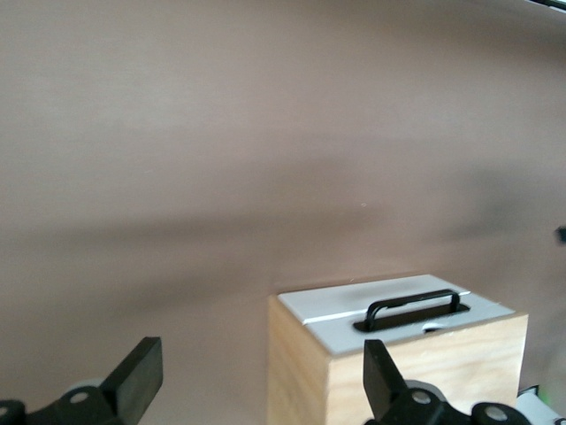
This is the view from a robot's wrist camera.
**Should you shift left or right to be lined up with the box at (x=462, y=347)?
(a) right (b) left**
a

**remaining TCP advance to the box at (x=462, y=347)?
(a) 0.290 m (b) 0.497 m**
a

